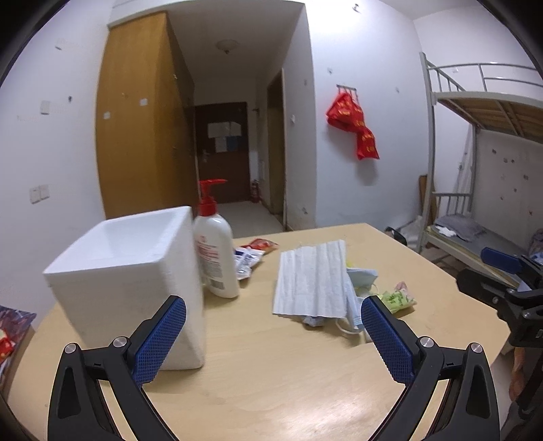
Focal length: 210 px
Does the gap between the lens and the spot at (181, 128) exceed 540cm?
no
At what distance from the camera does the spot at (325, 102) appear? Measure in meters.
Estimated at 1.409m.
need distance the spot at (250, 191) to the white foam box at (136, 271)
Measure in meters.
4.108m
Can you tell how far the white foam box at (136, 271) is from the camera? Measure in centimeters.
14.8cm from the camera.
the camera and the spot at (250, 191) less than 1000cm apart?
yes
